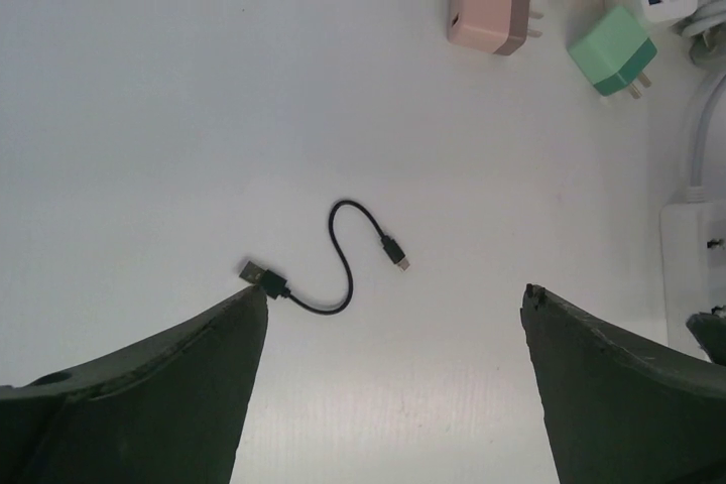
Question: With a reach of 500 millimetres from the fingertips, would the gripper be able to touch the plug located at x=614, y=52 without moving the arm?
(A) Yes
(B) No
Answer: A

Question: Would moving the gripper to the right take it away from the white power strip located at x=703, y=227?
(A) No
(B) Yes
Answer: A

Question: To bring the white power strip over to the plug, does the robot need to move it down or up in the image?
(A) up
(B) down
Answer: A

